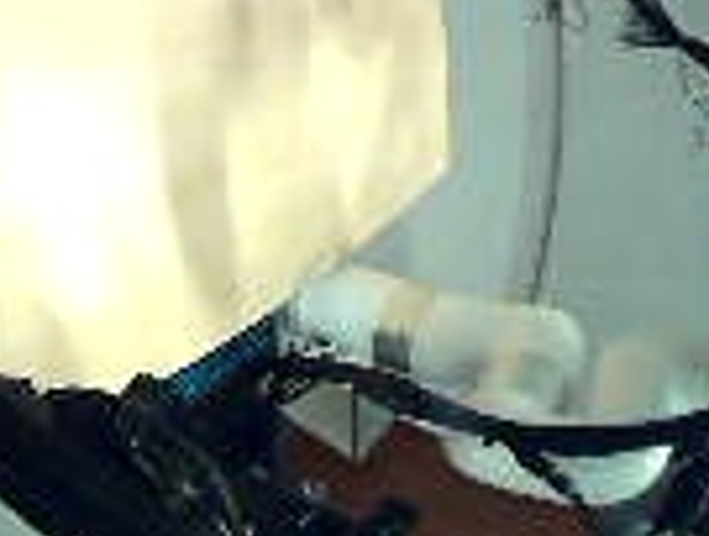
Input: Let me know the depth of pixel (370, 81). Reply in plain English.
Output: Pixel (370, 81) sits 445 mm from the camera.
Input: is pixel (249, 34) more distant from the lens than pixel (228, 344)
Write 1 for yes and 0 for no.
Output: 0
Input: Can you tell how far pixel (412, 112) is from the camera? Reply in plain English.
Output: The distance between the lens and pixel (412, 112) is 564 mm.
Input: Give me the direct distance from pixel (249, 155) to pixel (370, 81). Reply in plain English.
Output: The 3D distance between pixel (249, 155) and pixel (370, 81) comes to 208 mm.
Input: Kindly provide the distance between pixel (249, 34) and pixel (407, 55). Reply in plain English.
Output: The distance from pixel (249, 34) to pixel (407, 55) is 303 mm.
